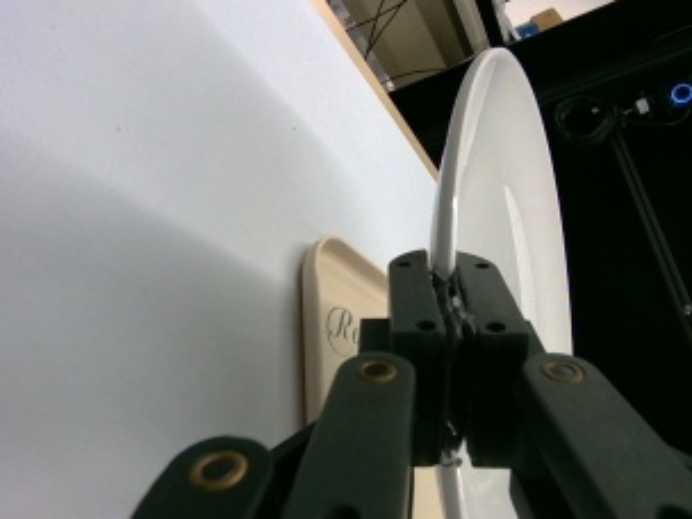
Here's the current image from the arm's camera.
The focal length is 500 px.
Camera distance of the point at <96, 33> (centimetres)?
19.4 cm.
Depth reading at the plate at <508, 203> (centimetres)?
23.1 cm.
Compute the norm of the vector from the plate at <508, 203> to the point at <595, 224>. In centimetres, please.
88.0 cm.
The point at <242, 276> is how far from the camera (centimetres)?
23.2 cm.
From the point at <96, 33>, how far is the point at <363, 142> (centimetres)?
26.0 cm.
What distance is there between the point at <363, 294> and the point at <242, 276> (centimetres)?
12.2 cm.
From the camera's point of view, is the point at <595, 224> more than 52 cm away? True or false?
True.
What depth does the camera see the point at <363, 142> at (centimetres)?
43.0 cm.
